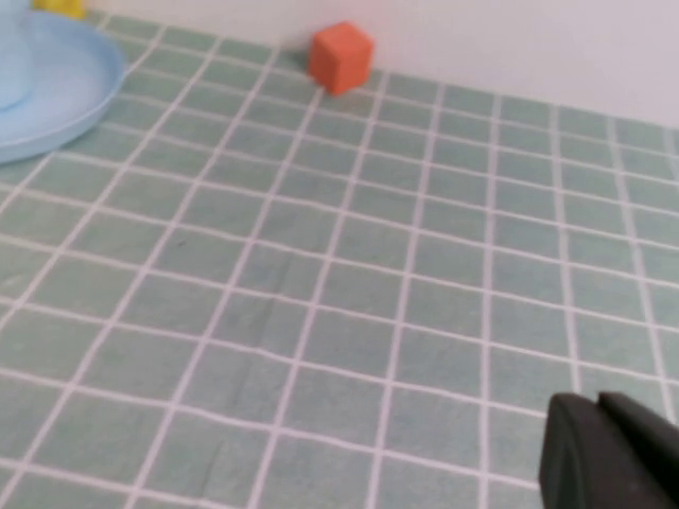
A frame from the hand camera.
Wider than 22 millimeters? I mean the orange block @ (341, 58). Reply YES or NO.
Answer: YES
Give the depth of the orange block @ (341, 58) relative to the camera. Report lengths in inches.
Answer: 19.6
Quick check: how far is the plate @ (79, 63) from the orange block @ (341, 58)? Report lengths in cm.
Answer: 19.7
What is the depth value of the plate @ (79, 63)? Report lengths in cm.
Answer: 48.5
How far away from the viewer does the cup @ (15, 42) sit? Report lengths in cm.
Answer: 42.2
